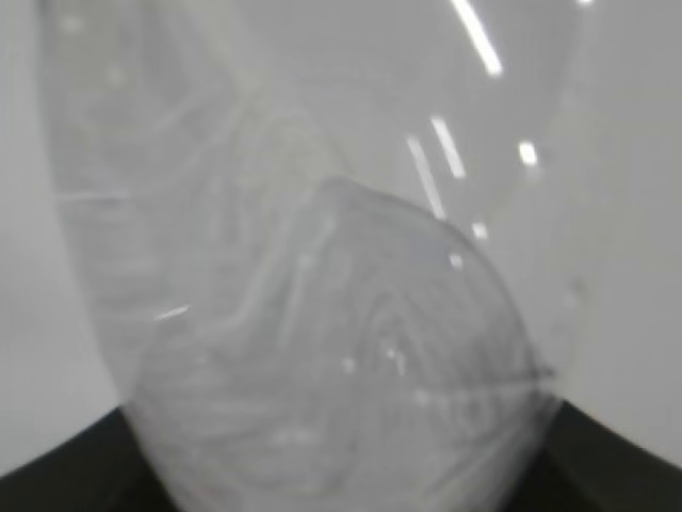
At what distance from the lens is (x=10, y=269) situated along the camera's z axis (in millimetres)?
313

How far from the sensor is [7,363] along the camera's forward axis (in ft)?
0.99

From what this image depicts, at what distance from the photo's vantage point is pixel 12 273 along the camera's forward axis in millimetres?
313

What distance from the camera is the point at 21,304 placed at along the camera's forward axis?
31.0cm

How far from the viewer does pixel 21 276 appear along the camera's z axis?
1.028 feet

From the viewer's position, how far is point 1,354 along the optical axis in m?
0.30

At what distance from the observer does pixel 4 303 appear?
30.9 centimetres
